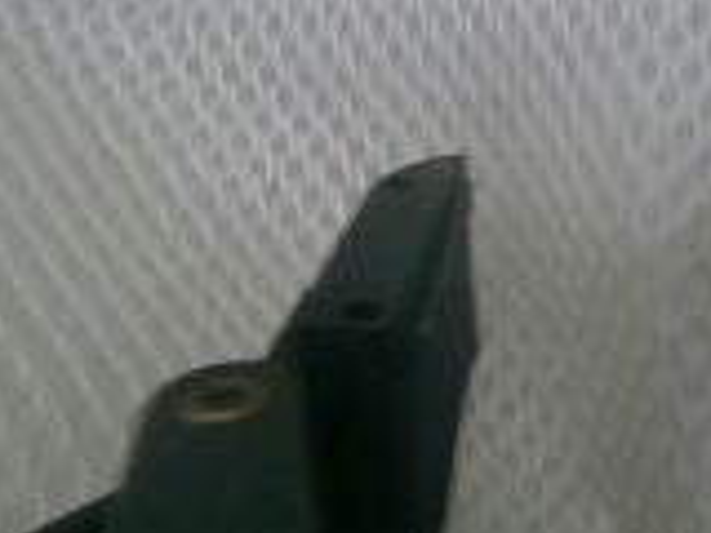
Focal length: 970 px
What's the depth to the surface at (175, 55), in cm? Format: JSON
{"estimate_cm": 14.8}
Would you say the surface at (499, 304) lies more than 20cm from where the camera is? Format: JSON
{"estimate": false}
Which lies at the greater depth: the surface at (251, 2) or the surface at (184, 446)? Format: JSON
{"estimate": "surface at (251, 2)"}
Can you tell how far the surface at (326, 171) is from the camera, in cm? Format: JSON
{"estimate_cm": 13.9}
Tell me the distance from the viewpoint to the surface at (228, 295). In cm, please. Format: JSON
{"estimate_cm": 13.2}
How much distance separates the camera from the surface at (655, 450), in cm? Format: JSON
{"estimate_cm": 11.7}
